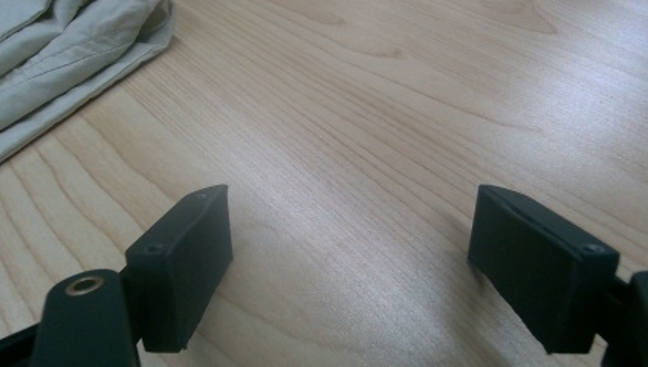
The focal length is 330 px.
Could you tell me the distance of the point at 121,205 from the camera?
0.361ft

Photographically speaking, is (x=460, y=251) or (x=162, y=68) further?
(x=162, y=68)

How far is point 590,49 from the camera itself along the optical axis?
0.491 ft

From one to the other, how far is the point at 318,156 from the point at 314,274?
42 millimetres

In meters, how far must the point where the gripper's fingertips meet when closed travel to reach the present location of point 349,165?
0.014

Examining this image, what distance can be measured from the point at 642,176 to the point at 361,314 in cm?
11.1

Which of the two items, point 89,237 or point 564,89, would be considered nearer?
point 89,237

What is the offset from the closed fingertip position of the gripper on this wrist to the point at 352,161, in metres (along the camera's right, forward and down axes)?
(0.002, 0.007, -0.014)

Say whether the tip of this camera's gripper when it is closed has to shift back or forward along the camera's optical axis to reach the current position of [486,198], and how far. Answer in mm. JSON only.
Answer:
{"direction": "back", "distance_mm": 32}

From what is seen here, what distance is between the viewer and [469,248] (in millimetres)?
101

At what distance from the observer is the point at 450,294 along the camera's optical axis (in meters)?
0.096

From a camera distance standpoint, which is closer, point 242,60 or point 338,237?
point 338,237

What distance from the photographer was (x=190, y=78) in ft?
0.459

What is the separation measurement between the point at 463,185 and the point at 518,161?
25 millimetres

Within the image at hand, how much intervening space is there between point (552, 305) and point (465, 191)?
0.180ft

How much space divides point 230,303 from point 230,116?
2.76 inches

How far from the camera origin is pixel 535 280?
66 millimetres

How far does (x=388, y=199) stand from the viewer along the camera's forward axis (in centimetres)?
11.2

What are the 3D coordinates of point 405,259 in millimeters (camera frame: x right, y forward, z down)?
(25, 101, 23)

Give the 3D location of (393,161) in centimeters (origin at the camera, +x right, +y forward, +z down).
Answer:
(2.5, 11.9, -0.8)

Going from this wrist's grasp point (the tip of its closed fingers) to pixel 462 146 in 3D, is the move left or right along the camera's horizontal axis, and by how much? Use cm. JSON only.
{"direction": "right", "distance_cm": 4.3}

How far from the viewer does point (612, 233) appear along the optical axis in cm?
10.6

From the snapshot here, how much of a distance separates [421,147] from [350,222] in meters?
0.040

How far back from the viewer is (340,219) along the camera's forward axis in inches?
4.25

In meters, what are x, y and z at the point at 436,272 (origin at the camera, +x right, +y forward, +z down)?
(0.034, 0.099, 0.027)
